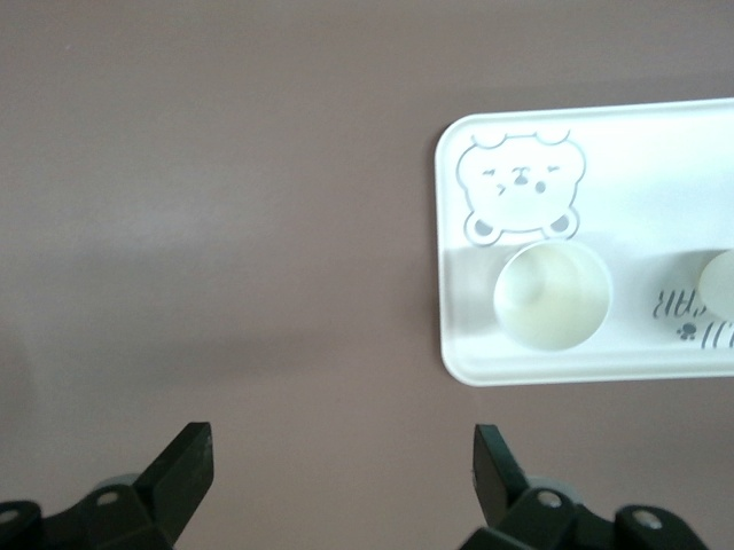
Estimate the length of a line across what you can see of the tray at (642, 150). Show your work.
Physical span ~ 22.4 cm
Edge pixels: (582, 109), (593, 380)
Span in the image = sqrt((593 - 582)**2 + (380 - 109)**2) = 271 px
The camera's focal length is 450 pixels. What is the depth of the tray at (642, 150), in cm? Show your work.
Distance from the camera = focal length * physical span / span in the image = 450 * 22.4 / 271 = 37.2 cm
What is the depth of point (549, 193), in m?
0.360
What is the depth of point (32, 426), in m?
0.418
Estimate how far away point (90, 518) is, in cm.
9.8
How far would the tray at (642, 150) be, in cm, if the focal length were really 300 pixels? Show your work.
Distance from the camera = focal length * physical span / span in the image = 300 * 22.4 / 271 = 24.8 cm
